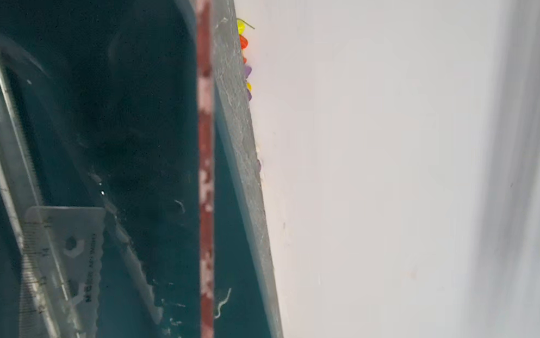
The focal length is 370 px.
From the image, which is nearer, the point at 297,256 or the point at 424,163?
the point at 424,163

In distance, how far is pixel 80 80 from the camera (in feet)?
0.381

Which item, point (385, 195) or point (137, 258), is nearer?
point (137, 258)

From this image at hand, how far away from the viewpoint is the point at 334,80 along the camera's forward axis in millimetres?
306

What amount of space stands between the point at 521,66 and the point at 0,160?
11.54 inches

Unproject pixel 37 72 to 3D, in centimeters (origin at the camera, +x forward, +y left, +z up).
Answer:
(11.6, 7.8, 3.1)

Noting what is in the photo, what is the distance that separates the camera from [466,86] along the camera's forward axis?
284 millimetres

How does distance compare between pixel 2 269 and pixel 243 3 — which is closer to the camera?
pixel 2 269

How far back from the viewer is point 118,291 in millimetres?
155

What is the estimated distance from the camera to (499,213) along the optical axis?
1.012 feet

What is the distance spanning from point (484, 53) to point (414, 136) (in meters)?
0.061

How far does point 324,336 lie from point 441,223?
6.85 inches

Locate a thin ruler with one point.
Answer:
(204, 130)

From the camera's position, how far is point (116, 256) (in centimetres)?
15.2

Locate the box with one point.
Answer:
(240, 256)

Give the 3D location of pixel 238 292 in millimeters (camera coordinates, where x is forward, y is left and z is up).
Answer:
(160, 15, -52)

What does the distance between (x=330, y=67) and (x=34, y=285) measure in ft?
0.822

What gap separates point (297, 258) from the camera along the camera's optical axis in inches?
15.06

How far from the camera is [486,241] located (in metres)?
0.319
